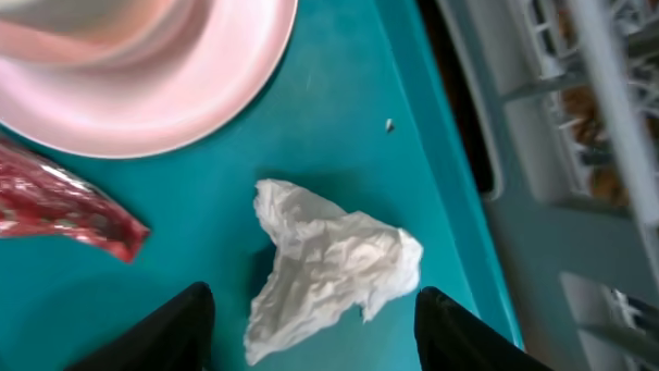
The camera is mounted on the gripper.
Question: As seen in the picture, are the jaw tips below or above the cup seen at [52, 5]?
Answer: Below.

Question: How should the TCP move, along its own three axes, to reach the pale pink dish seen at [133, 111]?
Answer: 10 centimeters to the left, 2 centimeters up, 11 centimeters forward.

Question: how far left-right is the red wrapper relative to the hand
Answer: 14 centimeters to the left.

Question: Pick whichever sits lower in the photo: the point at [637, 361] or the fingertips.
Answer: The point at [637, 361].

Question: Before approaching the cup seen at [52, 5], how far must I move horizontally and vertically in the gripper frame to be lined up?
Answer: 14 centimeters to the left, 7 centimeters up.

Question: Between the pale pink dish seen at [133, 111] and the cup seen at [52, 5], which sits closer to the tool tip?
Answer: The pale pink dish.

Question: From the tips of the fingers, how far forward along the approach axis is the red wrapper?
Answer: 8 centimeters.

